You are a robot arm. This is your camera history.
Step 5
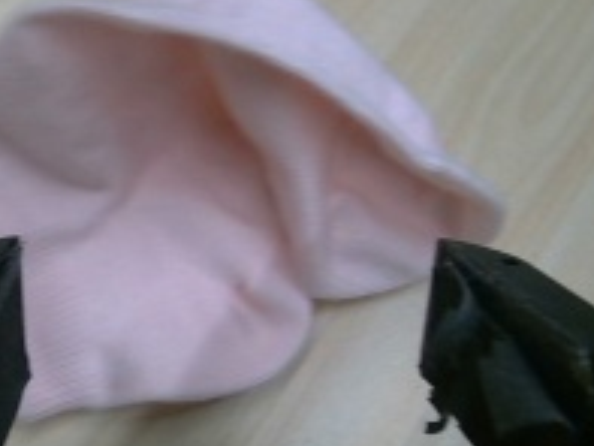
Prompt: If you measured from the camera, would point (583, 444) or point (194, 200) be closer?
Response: Point (583, 444)

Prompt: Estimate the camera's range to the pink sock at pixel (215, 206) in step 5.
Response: About 15.7 cm

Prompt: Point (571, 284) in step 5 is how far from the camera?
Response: About 19.2 cm

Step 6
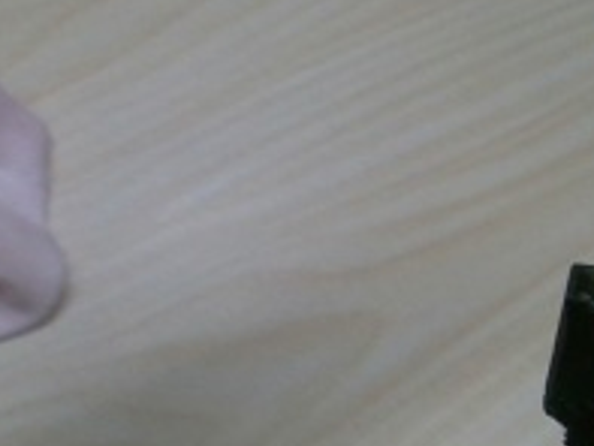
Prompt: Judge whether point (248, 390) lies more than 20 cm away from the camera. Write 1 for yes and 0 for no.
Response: 0

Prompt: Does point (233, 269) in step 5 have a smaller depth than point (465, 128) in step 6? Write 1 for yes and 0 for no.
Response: 1

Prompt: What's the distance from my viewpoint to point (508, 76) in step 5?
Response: About 21.9 cm

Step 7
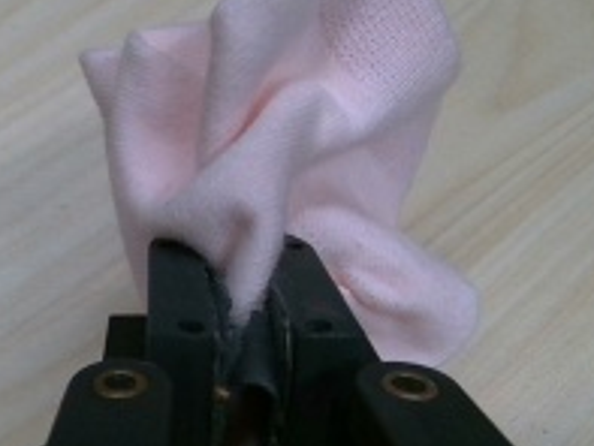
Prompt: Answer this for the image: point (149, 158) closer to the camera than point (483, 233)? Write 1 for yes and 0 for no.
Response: 1

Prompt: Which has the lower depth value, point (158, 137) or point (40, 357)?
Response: Point (158, 137)

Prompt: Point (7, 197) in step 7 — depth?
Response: About 16.6 cm

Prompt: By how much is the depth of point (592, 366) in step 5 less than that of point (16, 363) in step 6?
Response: 8.2 cm

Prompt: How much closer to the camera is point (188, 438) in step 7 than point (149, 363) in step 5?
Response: 6.2 cm

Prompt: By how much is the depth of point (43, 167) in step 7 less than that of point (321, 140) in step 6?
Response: 3.7 cm

